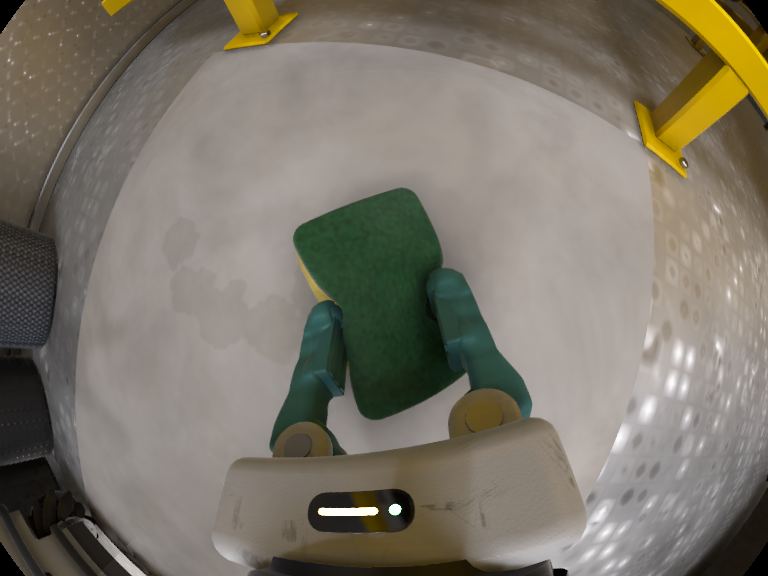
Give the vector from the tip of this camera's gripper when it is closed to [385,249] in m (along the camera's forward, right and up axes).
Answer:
(0.000, -0.001, 0.026)

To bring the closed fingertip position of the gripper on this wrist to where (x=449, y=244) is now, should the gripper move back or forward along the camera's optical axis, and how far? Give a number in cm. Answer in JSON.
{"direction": "forward", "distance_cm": 4.0}

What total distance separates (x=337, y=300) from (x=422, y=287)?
0.123ft

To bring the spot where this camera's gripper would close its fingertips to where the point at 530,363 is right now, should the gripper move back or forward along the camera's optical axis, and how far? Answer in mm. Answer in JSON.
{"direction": "forward", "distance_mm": 26}

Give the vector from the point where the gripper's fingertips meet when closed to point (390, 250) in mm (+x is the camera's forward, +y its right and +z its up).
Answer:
(0, 1, 25)

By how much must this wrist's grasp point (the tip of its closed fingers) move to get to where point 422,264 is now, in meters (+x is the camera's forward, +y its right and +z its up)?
(0.000, 0.016, 0.019)

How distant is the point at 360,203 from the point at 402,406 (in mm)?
94

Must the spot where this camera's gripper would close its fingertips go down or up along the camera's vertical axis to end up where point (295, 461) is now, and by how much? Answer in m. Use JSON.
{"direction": "down", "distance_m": 0.028}

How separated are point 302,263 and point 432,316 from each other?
63 mm

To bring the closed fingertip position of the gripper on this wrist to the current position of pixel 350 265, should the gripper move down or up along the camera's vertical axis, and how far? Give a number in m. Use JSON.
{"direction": "up", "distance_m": 0.018}

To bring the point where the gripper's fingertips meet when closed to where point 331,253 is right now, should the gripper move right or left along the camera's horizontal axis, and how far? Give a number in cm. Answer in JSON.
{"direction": "left", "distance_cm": 2.4}

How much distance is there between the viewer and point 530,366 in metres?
0.148

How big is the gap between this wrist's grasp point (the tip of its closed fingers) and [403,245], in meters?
0.029

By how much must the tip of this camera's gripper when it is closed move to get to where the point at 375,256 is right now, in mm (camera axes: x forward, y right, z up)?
(-1, -5, 22)

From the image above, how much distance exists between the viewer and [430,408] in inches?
5.88

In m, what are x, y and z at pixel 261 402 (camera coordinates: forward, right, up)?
(0.156, -0.079, -0.074)

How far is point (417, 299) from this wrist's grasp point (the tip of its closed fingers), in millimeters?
14

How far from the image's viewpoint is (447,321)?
0.299 ft

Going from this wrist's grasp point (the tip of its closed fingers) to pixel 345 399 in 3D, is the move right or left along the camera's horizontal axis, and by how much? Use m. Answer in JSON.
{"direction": "left", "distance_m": 0.024}

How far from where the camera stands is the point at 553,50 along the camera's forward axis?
190mm
